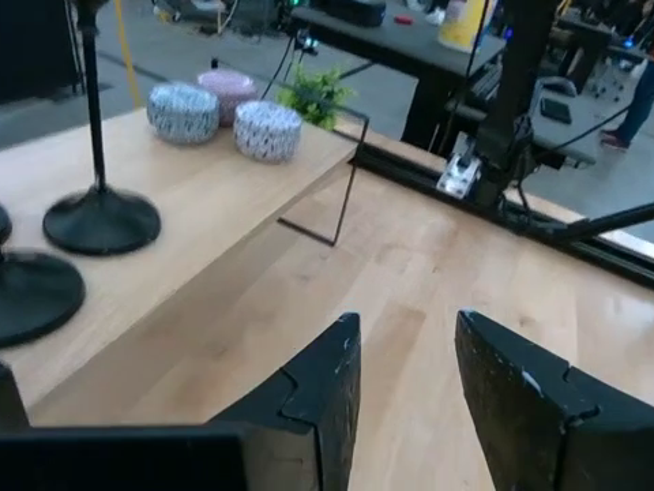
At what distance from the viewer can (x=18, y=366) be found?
21.7 cm

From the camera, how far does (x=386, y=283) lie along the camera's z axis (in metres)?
0.551

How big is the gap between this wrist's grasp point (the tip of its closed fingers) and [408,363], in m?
0.367

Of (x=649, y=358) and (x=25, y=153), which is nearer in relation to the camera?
(x=25, y=153)

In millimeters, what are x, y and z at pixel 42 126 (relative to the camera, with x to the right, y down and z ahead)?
(-1442, -608, 2367)

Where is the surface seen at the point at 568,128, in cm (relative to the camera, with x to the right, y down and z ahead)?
(59.1, -28.5, 102.8)

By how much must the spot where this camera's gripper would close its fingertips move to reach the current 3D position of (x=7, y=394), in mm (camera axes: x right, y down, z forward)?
(-147, 40, 78)

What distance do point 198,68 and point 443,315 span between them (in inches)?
132.11

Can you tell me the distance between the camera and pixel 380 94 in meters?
3.413

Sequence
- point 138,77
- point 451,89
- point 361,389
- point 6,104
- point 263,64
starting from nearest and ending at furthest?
1. point 361,389
2. point 451,89
3. point 6,104
4. point 138,77
5. point 263,64

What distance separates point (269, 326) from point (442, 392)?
18.7cm

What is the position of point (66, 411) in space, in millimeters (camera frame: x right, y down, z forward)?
(-200, 128, 353)

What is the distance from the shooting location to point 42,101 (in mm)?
2581

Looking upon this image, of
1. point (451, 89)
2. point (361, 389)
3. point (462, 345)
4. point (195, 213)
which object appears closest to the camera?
point (462, 345)

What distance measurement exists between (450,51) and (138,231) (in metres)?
0.998

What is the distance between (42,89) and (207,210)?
2.750 meters

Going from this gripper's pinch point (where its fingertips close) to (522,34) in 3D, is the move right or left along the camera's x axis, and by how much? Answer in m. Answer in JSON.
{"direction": "right", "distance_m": 0.234}

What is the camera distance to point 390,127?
2905 mm

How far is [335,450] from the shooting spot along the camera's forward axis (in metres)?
0.071

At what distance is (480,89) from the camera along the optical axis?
3.289 ft

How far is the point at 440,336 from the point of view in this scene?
49.4cm

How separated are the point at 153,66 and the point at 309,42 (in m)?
2.554

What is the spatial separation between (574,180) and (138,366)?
3332 millimetres

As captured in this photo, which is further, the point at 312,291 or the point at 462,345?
the point at 312,291

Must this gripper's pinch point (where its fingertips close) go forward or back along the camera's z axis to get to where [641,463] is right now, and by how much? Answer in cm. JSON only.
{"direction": "back", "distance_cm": 6.7}

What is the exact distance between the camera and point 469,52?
1064mm
